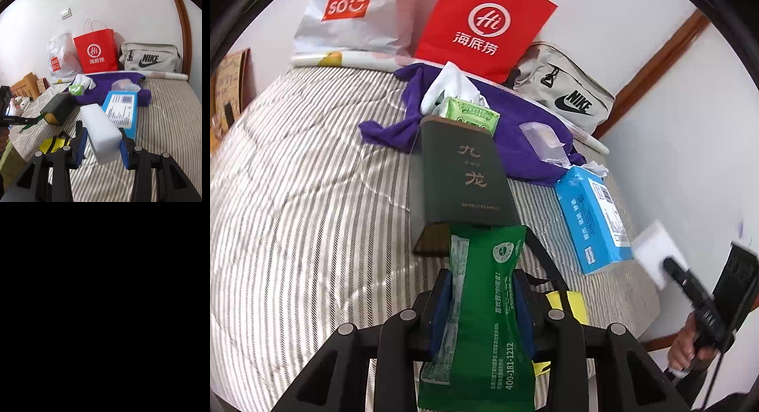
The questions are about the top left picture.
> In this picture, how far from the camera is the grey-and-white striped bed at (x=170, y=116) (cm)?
It's about 23.2 cm away.
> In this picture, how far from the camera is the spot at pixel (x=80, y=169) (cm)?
It's about 17.6 cm away.
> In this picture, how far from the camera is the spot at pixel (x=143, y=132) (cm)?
It's about 22.0 cm away.
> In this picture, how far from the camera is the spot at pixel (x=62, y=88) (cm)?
It's about 56.0 cm away.
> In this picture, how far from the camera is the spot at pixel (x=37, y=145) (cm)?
It's about 24.9 cm away.
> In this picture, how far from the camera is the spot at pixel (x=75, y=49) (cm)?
It's about 58.1 cm away.
